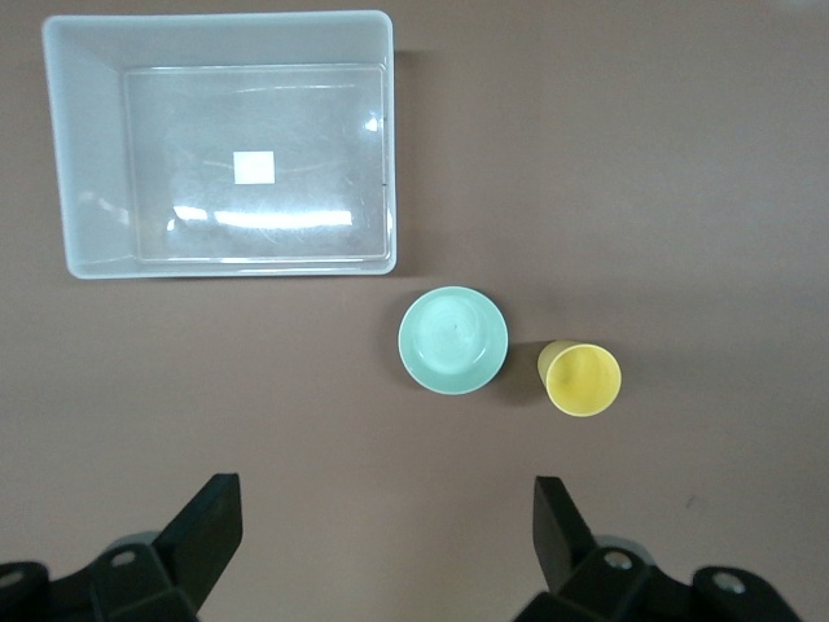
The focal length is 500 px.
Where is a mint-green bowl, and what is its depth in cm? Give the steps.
Pixel: (454, 340)
Opposite edges: (399, 340), (507, 340)
Size in pixels = 507 - 399 = 108 px
Real size ≈ 12.2 cm
Depth = focal length × real size / size in pixels = 500 × 12.2 / 108 = 56.5 cm
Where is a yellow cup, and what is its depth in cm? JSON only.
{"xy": [579, 375], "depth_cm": 57.4}
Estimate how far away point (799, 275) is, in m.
0.587
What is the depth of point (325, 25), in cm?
47.9
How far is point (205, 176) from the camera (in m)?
0.572
